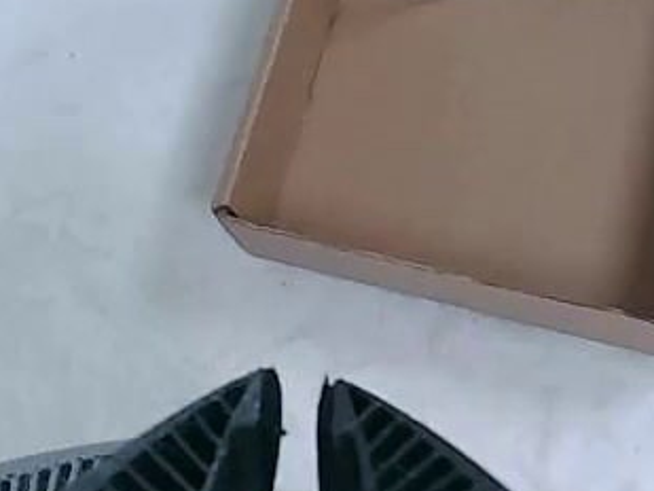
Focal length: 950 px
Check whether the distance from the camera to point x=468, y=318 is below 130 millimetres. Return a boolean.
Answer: False
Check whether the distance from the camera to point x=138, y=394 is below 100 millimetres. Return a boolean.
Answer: False
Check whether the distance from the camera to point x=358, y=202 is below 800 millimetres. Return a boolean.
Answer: True
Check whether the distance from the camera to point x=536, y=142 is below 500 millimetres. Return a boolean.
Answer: True
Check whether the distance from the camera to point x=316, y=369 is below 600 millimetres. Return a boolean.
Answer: True
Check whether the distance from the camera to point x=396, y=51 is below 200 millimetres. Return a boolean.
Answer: False
